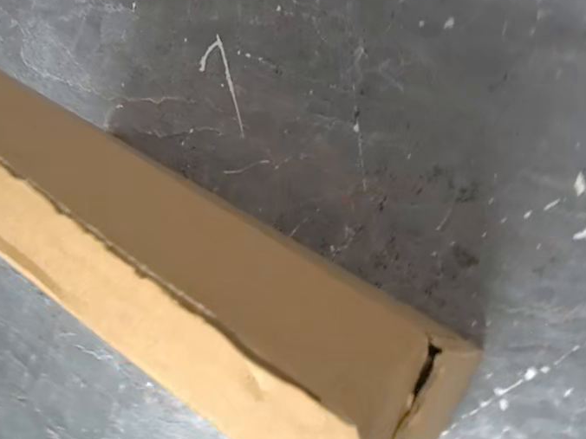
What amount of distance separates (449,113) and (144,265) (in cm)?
20.4

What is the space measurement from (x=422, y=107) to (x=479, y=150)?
4.0cm

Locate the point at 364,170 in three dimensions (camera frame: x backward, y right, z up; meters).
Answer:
(-0.340, 0.043, 0.028)

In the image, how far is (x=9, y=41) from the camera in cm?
46.6

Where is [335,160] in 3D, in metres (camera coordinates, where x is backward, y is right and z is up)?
(-0.347, 0.026, 0.034)

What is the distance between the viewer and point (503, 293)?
304 mm

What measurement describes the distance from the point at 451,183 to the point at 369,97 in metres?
0.069

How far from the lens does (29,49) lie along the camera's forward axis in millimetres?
457

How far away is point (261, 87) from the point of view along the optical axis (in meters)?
0.372

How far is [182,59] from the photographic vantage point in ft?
1.306

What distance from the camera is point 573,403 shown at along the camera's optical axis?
288 millimetres

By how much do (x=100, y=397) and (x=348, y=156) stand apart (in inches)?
8.68

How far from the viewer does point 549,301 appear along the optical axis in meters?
0.294

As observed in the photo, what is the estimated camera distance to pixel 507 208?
0.305 meters

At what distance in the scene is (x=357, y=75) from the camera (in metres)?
0.345

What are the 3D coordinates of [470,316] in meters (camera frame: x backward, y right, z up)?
(-0.310, 0.095, -0.048)

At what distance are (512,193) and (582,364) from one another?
3.43 inches

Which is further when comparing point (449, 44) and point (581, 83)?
point (449, 44)
